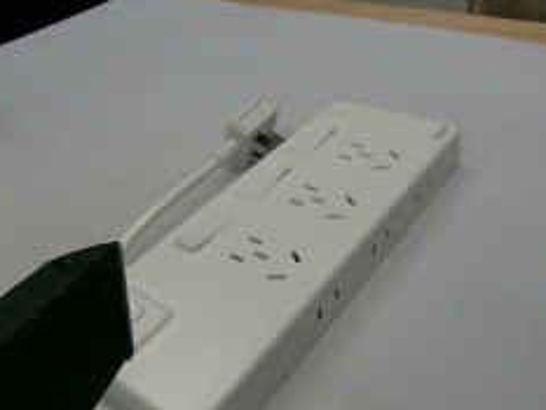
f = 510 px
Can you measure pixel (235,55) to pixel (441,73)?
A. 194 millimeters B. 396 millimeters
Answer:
A
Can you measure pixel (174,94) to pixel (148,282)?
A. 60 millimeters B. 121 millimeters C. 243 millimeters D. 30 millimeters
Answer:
C
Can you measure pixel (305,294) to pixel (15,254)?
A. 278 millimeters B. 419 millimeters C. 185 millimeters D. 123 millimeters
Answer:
C
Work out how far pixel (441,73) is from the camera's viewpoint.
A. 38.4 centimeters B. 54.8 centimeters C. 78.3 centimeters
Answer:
A
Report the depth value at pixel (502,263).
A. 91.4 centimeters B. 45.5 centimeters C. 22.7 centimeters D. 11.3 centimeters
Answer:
C
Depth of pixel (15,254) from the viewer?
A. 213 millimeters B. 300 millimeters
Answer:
B
